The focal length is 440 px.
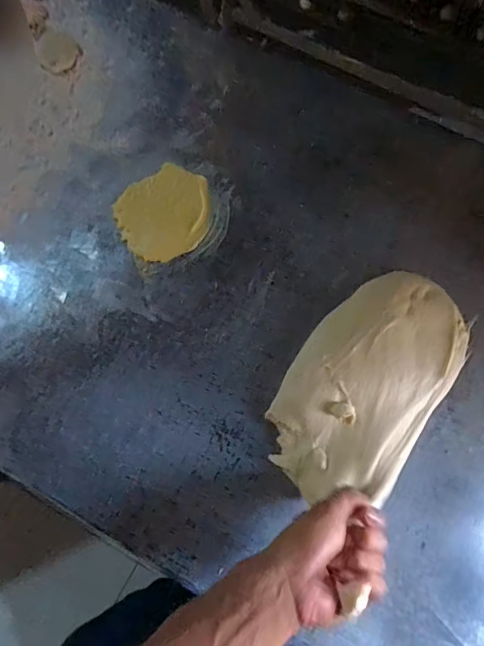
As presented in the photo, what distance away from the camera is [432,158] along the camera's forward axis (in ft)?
1.91

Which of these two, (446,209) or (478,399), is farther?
(446,209)

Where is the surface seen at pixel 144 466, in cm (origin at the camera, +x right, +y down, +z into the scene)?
(-9.9, 14.6, 44.8)

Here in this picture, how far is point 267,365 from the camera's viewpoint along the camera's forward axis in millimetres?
486

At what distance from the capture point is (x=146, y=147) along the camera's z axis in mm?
573

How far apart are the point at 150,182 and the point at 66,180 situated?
0.354ft

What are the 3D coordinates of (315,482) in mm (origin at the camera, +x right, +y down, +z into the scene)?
(71, 154, 428)

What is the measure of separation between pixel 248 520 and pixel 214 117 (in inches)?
19.67

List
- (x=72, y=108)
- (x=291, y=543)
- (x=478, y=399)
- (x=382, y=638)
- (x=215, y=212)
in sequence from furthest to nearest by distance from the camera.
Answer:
(x=72, y=108) > (x=215, y=212) > (x=478, y=399) > (x=382, y=638) > (x=291, y=543)

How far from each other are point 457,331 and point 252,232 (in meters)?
0.26

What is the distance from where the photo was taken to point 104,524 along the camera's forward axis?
0.43m

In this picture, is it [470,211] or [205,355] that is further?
[470,211]

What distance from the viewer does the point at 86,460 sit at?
17.61 inches

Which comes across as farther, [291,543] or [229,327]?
[229,327]

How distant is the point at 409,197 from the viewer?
0.57m

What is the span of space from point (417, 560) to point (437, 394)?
16.4cm

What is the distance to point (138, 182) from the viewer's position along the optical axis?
554mm

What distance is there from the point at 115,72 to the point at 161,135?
0.440ft

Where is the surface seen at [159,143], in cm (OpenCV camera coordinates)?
(-10.7, -23.3, 57.5)

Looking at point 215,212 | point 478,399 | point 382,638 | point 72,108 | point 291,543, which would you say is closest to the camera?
point 291,543

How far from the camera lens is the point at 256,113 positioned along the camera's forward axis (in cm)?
60.2

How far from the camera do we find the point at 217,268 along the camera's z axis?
51.8 centimetres

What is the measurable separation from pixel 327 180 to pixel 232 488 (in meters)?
0.39
